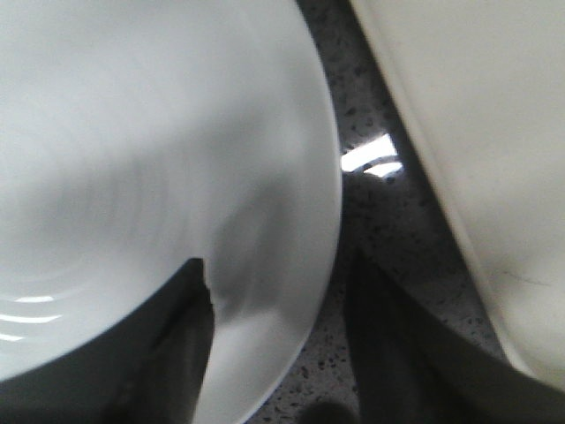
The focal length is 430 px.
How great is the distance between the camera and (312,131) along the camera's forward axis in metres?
0.122

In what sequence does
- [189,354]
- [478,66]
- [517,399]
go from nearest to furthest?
[517,399]
[189,354]
[478,66]

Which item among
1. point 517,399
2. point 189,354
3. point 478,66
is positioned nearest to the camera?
point 517,399

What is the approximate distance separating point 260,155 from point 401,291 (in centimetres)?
5.3

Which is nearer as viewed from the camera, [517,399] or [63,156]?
[517,399]

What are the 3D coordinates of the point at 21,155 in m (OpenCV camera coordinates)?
(-0.075, -0.011, 0.125)

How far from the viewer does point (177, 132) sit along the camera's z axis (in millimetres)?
123

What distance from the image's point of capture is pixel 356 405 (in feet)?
0.462

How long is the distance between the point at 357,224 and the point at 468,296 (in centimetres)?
4.0

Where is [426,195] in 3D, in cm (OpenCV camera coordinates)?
(4.1, 0.1, 12.5)

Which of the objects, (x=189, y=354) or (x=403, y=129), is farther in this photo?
(x=403, y=129)

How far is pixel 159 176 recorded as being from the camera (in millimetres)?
126

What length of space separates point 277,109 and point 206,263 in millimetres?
50

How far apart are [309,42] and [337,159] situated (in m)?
0.033

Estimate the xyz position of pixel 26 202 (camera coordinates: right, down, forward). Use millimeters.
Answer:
(-76, 3, 129)

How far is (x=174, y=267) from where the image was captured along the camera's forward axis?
13.1 centimetres

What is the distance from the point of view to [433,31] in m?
0.113

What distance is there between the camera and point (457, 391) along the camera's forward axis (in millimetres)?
65

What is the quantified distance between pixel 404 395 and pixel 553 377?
74 millimetres

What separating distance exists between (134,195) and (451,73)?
9.5 cm

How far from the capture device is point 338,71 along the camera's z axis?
119 millimetres

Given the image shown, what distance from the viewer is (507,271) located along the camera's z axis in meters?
0.126
